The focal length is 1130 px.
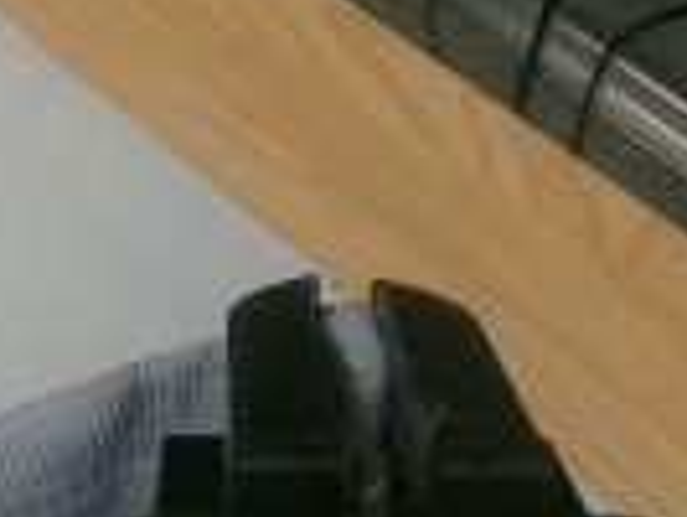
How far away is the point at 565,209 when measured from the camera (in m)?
0.343

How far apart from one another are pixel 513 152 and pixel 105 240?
0.133m

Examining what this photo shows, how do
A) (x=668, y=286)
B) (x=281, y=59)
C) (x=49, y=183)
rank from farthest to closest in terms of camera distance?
(x=281, y=59) > (x=668, y=286) > (x=49, y=183)

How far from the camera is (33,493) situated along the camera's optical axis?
159 millimetres

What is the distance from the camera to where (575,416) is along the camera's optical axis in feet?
0.992

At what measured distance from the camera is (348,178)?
1.112 ft

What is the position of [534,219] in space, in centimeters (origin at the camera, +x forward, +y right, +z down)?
(33.9, 5.5, -1.1)

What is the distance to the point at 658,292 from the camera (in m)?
0.330

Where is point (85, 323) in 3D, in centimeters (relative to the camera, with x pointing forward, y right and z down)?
(27.5, -6.5, 1.6)

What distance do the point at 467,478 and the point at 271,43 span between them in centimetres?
30.1

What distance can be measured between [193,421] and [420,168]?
19.3 centimetres

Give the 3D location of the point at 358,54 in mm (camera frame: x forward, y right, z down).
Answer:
(370, 4, -66)

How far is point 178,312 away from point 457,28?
42.34 inches

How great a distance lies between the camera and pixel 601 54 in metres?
1.300

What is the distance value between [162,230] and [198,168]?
44mm

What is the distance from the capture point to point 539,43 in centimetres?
129.1

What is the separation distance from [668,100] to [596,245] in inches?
39.15

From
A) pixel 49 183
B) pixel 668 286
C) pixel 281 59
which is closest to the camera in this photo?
pixel 49 183

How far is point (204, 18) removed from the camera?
0.370 m

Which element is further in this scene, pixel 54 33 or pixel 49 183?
pixel 54 33

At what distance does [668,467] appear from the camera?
29.7 cm

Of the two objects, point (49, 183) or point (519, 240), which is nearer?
point (49, 183)
